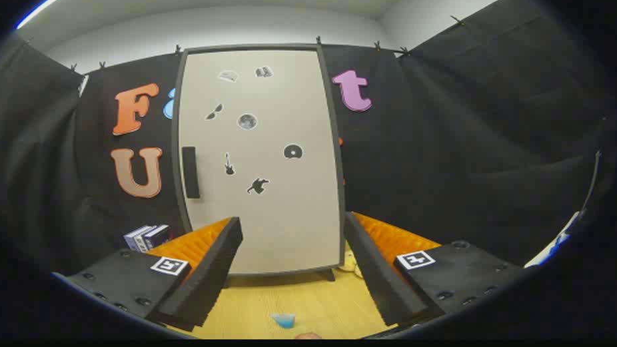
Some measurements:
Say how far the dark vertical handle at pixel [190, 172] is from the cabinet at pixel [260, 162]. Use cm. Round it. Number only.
17

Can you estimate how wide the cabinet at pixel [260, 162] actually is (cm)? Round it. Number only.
39

